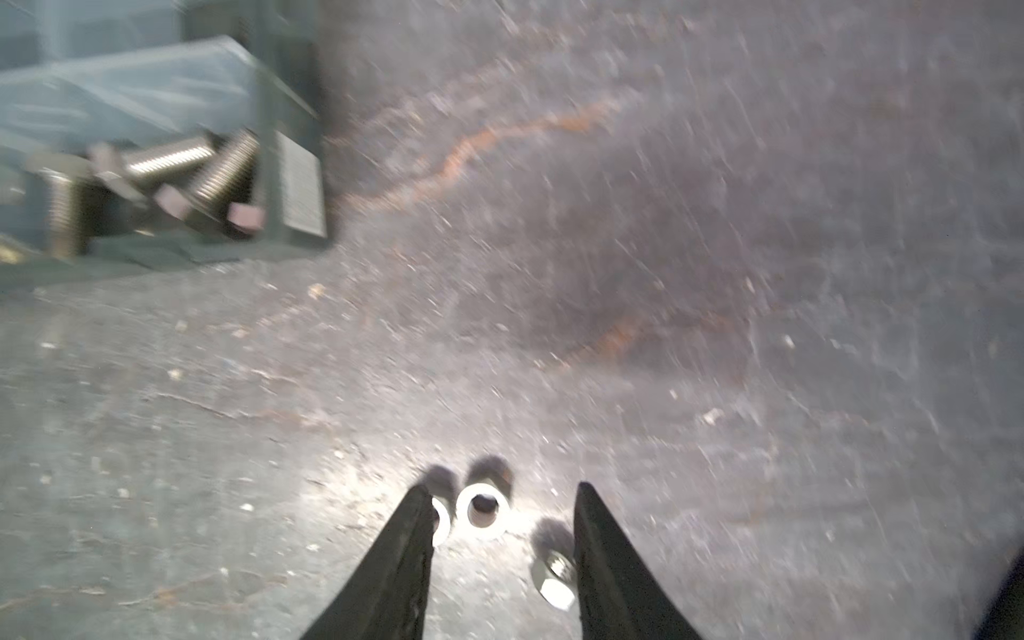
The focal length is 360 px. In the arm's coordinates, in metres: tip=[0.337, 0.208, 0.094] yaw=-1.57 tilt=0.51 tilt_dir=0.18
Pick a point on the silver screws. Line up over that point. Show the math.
Silver screws: at (166, 161)
Where the gripper would land: (515, 423)
Offset right in the picture ≈ -0.165 m
Offset up in the picture ≈ 0.118 m
Picture right, in the arm's axes = (cos(yaw), sin(yaw)) = (cos(-1.57), sin(-1.57)) = (0.001, -1.000)
Picture up, in the arm's axes = (-sin(yaw), cos(yaw)) = (1.000, 0.001)
Move = offset right · picture right + offset up · picture up = -0.165 · (0.001, -1.000) + 0.118 · (1.000, 0.001) = (0.118, 0.165) m
Goal = tip + move = (0.337, 0.208) + (0.118, 0.165) = (0.455, 0.373) m
Length of the move = √(0.118² + 0.165²) = 0.203 m
Lined up before moving (within 0.02 m)? 0.203 ≥ 0.02, so no
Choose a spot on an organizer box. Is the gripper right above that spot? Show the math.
Organizer box: at (292, 188)
Where the gripper would land: (515, 423)
Offset right in the picture ≈ -0.089 m
Offset up in the picture ≈ 0.097 m
Picture right, in the arm's axes = (cos(yaw), sin(yaw)) = (cos(-1.57), sin(-1.57)) = (0.001, -1.000)
Picture up, in the arm's axes = (-sin(yaw), cos(yaw)) = (1.000, 0.001)
Move = offset right · picture right + offset up · picture up = -0.089 · (0.001, -1.000) + 0.097 · (1.000, 0.001) = (0.097, 0.089) m
Goal = tip + move = (0.337, 0.208) + (0.097, 0.089) = (0.434, 0.297) m
Length of the move = √(0.097² + 0.089²) = 0.132 m
Lined up (within 0.02 m)? 0.132 ≥ 0.02, so no
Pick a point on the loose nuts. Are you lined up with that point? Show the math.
Loose nuts: at (481, 510)
Where the gripper would land: (515, 423)
Offset right in the picture ≈ -0.017 m
Offset up in the picture ≈ -0.040 m
Picture right, in the arm's axes = (cos(yaw), sin(yaw)) = (cos(-1.57), sin(-1.57)) = (0.001, -1.000)
Picture up, in the arm's axes = (-sin(yaw), cos(yaw)) = (1.000, 0.001)
Move = offset right · picture right + offset up · picture up = -0.017 · (0.001, -1.000) + (-0.040) · (1.000, 0.001) = (-0.040, 0.017) m
Goal = tip + move = (0.337, 0.208) + (-0.040, 0.017) = (0.297, 0.225) m
Length of the move = √((-0.040)² + 0.017²) = 0.043 m
Lined up (within 0.02 m)? 0.043 ≥ 0.02, so no
